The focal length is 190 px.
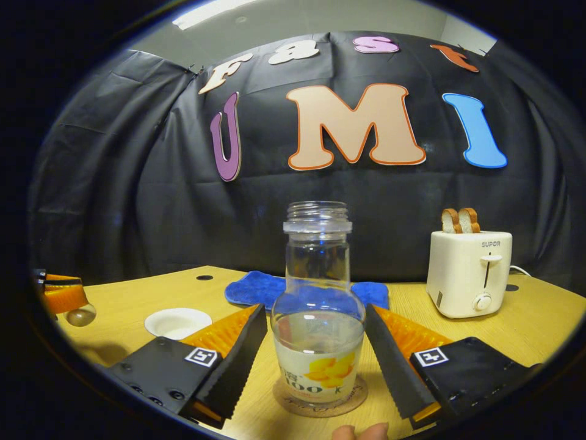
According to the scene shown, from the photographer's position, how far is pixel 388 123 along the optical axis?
1.208 feet

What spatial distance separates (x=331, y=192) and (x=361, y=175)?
0.090 metres

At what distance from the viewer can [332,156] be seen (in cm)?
44.5

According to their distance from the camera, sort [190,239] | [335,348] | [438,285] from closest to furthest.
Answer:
[335,348]
[438,285]
[190,239]

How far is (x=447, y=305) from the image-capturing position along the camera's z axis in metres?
0.188

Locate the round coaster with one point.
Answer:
(294, 404)

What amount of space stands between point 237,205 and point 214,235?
14.3cm

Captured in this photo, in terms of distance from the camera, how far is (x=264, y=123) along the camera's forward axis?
0.501 metres

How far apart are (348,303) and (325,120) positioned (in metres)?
0.502

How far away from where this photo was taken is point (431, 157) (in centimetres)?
34.4

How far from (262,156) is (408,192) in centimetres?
42.1

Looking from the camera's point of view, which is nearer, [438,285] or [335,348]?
[335,348]

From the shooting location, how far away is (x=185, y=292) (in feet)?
1.217

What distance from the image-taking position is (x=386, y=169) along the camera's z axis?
401 mm

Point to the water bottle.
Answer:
(318,305)

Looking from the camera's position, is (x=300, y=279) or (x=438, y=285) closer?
(x=300, y=279)

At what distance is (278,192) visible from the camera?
51.7 centimetres

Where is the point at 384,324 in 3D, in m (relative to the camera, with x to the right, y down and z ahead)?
(0.059, 0.078, 0.091)

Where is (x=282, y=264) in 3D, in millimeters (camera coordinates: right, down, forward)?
(-33, 151, 548)
